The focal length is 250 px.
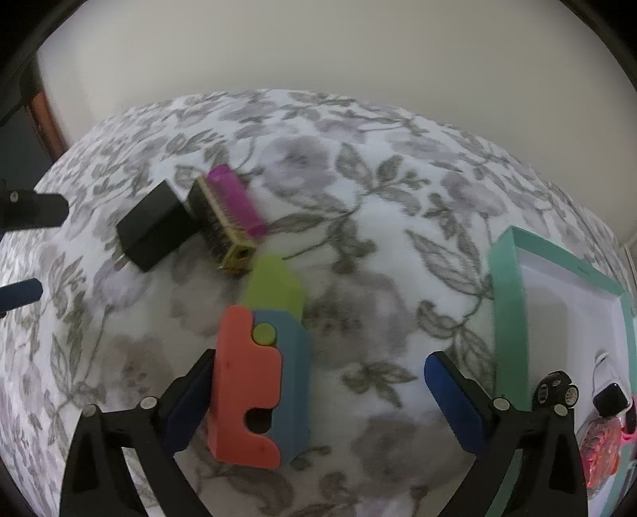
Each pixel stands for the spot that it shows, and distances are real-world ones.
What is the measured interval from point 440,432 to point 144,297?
186 mm

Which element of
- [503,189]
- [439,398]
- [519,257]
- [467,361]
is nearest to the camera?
[439,398]

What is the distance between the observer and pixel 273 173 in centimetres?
17.6

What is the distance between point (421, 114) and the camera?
25.6cm

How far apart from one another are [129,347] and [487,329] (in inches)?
8.45

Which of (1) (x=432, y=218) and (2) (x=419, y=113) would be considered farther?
(2) (x=419, y=113)

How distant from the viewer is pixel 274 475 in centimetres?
8.5

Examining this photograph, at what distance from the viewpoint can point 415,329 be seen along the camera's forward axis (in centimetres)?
12.2

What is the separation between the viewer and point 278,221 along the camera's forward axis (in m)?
0.153

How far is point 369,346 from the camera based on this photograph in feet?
0.384

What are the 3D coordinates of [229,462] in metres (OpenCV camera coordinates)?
(-0.037, 0.072, 0.072)

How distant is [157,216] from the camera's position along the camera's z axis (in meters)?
0.121

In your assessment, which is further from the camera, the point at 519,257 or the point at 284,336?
the point at 519,257

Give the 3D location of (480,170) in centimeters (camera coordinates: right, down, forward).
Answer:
(16.6, -11.6, 20.0)

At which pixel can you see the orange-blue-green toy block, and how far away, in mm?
(261, 374), 87 mm

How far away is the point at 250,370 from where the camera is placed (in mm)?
87

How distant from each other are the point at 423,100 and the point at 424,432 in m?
0.367

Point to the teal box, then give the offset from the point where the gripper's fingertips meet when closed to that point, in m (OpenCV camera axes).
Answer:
[511, 313], offset (0.103, -0.018, -0.024)

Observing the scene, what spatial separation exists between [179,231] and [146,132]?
0.278m
